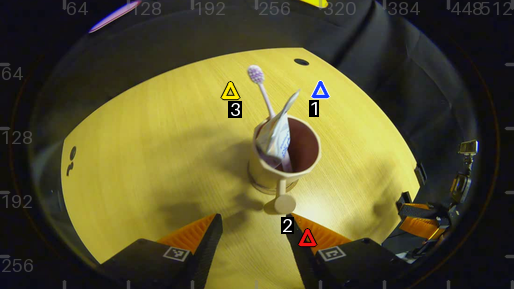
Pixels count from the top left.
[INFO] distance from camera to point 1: 359 millimetres
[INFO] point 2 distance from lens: 90 millimetres
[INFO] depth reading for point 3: 320 millimetres
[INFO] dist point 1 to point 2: 392 millimetres
